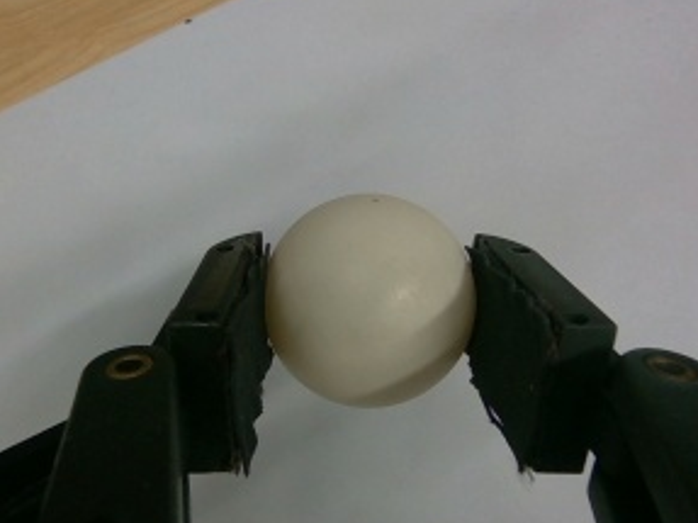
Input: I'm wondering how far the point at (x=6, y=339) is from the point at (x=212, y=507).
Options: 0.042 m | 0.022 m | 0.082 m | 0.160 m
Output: 0.082 m
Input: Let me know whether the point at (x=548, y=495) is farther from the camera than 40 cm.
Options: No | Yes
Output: No
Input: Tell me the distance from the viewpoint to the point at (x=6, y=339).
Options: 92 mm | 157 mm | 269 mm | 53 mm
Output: 157 mm
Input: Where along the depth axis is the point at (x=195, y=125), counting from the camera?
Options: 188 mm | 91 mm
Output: 188 mm
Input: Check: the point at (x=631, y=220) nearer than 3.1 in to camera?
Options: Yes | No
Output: No
